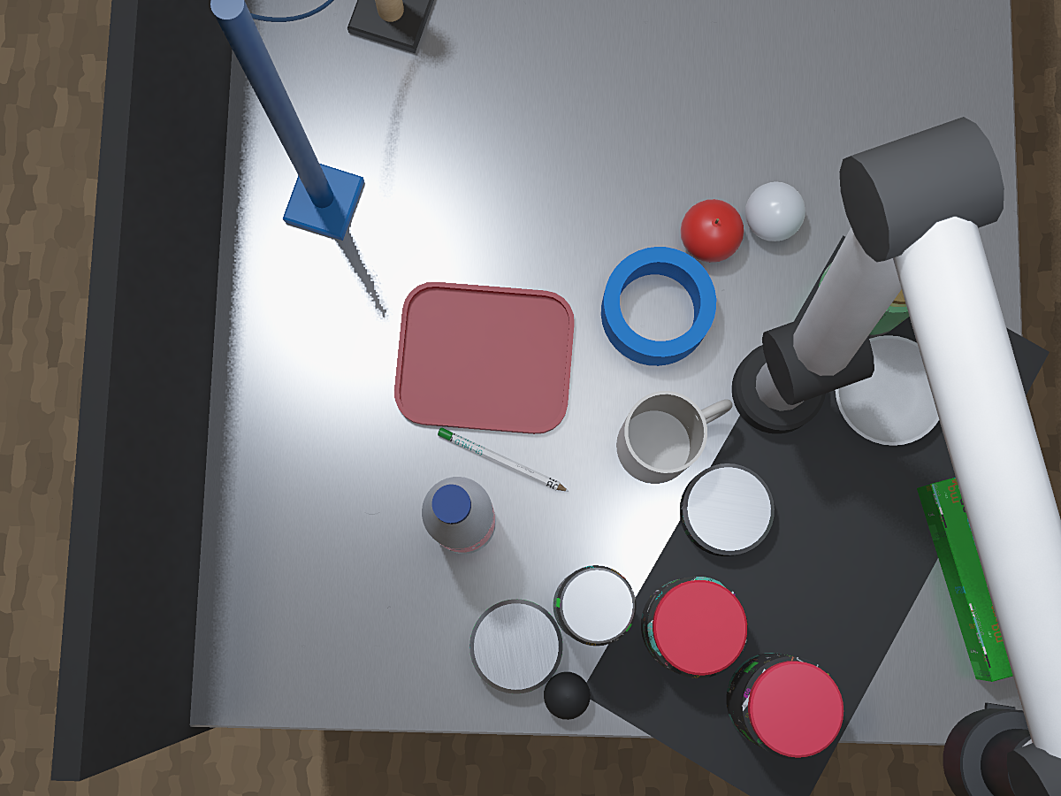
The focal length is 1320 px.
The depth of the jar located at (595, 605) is 4 ft.
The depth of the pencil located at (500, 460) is 4 ft.
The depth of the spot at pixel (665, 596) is 4 ft.
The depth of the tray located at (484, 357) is 4 ft.
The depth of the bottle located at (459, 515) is 3 ft.
